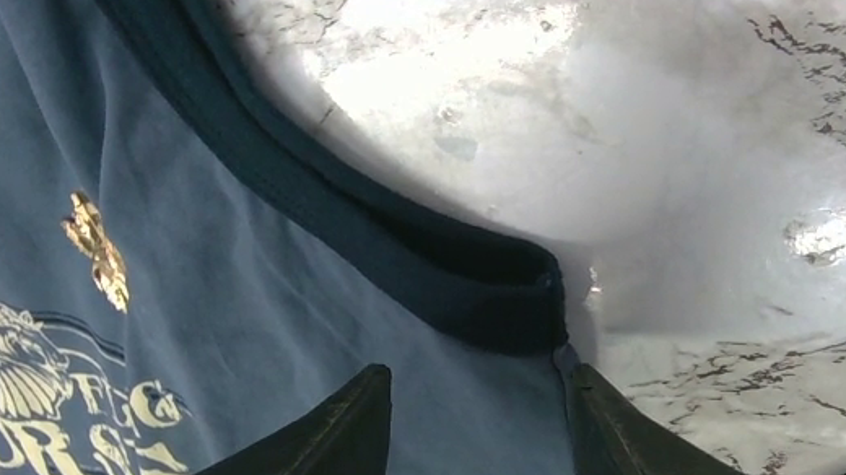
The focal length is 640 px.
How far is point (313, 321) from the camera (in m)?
0.18
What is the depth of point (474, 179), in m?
0.15
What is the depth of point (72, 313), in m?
0.22
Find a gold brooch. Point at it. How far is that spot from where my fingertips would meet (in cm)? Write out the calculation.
Where the fingertips would meet: pixel (477, 379), depth ≈ 14.9 cm
Gold brooch: pixel (85, 230), depth ≈ 19.5 cm
Forward = object depth − fingertip depth = 19.5 − 14.9 = 4.6 cm
Right of the fingertips ≈ -12.3 cm
Down from the fingertips ≈ -4.0 cm
Total distance = √(forward² + right² + down²) = √(4.6² + (-12.3)² + (-4.0)²) = 13.7 cm
